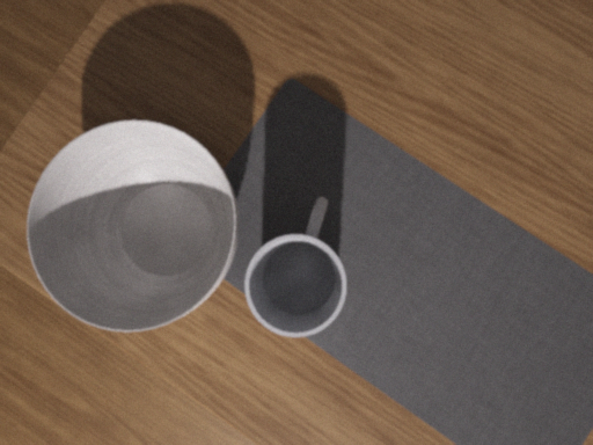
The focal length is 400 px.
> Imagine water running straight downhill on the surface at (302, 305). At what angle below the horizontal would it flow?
approx. 0 degrees
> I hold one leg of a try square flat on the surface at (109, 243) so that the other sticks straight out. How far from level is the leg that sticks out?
approx. 48 degrees
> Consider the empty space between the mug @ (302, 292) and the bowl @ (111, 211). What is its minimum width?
approx. 1.8 centimeters
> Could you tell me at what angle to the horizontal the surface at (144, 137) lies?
approx. 75 degrees
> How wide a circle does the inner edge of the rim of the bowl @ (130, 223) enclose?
approx. 16.5 centimeters
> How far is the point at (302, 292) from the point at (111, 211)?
approx. 20.1 centimeters
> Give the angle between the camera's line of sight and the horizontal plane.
approx. 85 degrees
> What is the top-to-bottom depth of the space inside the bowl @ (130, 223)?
approx. 7.7 centimeters
